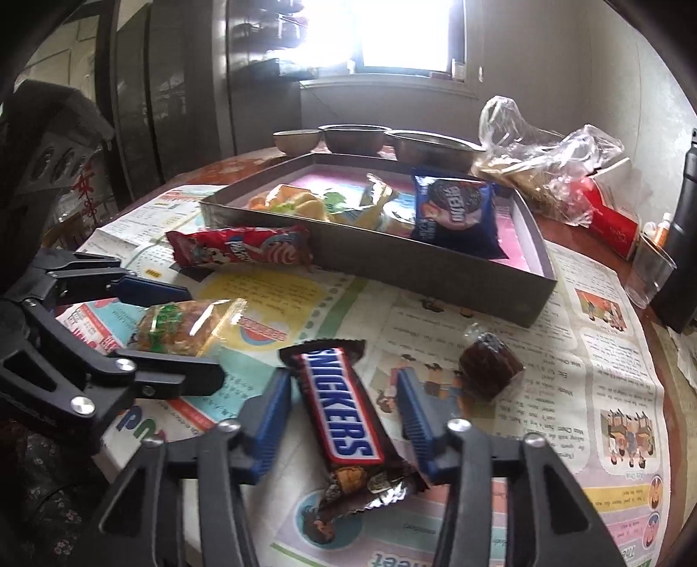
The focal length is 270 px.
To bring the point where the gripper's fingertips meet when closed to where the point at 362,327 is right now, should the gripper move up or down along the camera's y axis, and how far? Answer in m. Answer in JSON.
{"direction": "up", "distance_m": 0.023}

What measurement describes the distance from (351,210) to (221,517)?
0.643ft

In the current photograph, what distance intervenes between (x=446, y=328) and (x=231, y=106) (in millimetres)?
1095

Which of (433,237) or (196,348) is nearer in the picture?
(196,348)

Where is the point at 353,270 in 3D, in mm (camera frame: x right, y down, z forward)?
(6, -25, 190)

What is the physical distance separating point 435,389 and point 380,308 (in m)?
0.06

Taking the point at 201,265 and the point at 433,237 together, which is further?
the point at 201,265

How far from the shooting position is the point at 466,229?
0.14 meters

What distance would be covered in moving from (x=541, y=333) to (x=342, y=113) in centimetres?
144.7

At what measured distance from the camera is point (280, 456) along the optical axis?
10.0 cm

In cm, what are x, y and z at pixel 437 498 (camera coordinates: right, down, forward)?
(3.8, 8.0, 8.5)

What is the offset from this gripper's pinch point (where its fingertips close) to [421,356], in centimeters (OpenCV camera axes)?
(4.0, -0.9, 1.2)

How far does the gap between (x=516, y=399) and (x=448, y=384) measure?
0.04 m

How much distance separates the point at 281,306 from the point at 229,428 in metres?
0.10

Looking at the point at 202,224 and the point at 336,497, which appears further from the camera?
the point at 202,224

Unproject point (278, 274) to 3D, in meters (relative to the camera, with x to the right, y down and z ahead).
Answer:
(-0.050, -0.023, 0.193)

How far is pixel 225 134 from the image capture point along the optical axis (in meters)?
0.79

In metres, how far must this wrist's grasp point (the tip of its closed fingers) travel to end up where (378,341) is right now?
0.03

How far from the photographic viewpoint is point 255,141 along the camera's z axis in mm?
959

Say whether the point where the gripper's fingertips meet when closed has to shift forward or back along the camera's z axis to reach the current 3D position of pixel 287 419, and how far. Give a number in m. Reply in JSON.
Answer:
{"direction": "back", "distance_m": 0.019}

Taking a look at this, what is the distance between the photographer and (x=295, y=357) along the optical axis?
0.12 metres

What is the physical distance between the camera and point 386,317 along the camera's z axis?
161mm

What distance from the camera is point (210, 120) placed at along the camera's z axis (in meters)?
0.73

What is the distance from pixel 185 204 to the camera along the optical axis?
0.34m

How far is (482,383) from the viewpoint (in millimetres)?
112

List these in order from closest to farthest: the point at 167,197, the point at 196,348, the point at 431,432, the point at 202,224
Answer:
the point at 431,432
the point at 196,348
the point at 202,224
the point at 167,197

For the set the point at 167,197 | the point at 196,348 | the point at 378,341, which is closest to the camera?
the point at 196,348
